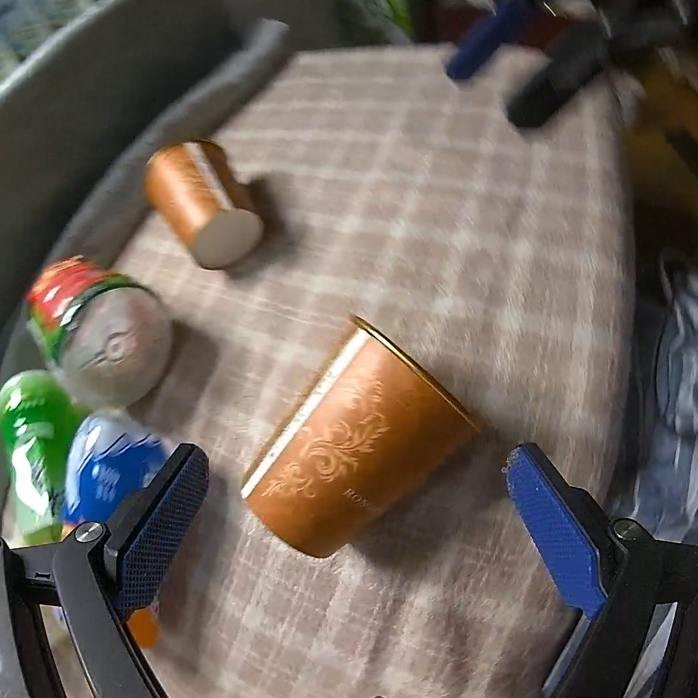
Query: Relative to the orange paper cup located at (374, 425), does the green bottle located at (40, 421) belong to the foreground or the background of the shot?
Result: the background
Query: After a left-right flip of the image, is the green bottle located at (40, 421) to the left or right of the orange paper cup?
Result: right
